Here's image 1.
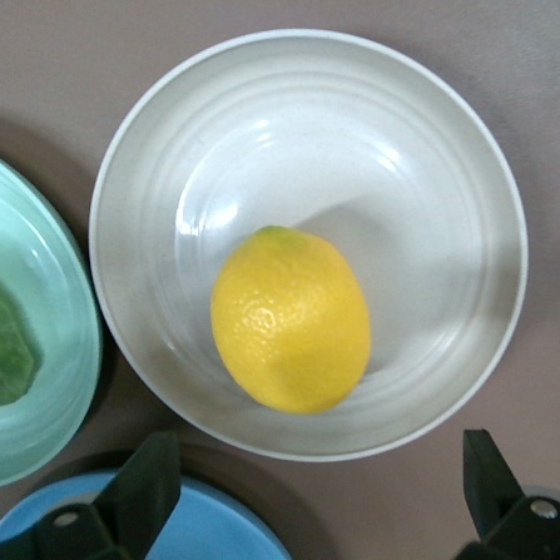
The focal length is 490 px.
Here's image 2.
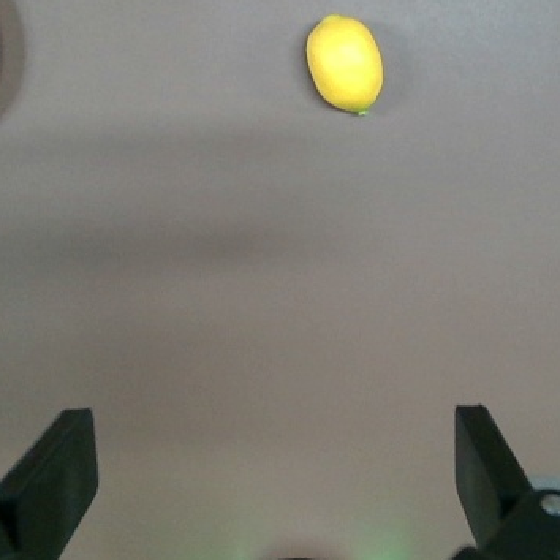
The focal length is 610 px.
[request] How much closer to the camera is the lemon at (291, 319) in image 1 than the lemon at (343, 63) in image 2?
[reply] 342 millimetres
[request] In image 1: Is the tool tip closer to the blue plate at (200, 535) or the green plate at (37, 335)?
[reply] the blue plate
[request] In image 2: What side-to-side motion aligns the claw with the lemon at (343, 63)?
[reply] right 37 millimetres
